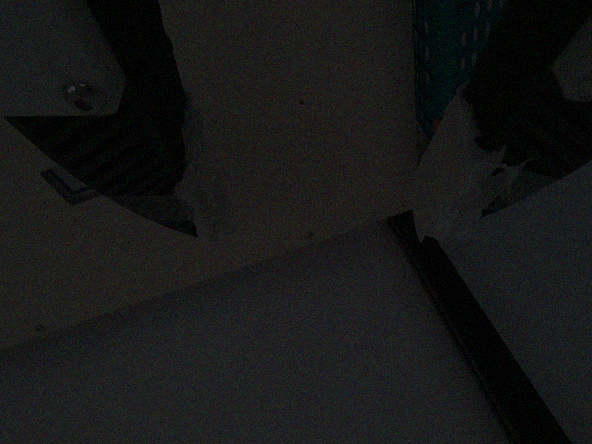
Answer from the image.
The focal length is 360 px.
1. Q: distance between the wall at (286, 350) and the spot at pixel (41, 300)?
0.367 metres.
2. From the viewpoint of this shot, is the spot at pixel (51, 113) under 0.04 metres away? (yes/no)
No.
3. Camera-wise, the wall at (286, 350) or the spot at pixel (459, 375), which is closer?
The spot at pixel (459, 375).
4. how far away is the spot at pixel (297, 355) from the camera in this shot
0.506 metres.
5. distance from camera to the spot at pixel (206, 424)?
0.477 metres.
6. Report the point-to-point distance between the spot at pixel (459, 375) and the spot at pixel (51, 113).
0.487 metres.
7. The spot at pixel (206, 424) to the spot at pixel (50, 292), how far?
0.294 metres.
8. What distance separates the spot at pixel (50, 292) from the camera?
0.519 metres.
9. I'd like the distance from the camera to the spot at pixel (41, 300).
0.524 metres.
